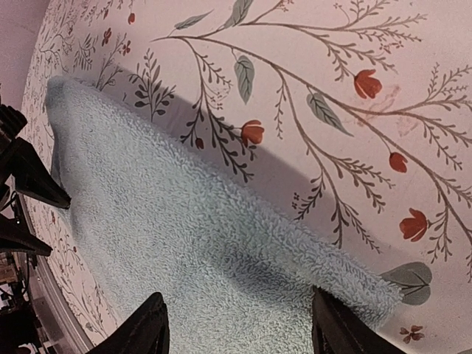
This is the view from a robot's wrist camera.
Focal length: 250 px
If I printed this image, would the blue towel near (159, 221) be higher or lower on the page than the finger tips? higher
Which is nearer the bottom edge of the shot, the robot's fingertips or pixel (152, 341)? pixel (152, 341)
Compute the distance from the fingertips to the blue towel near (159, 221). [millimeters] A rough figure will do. 64 mm
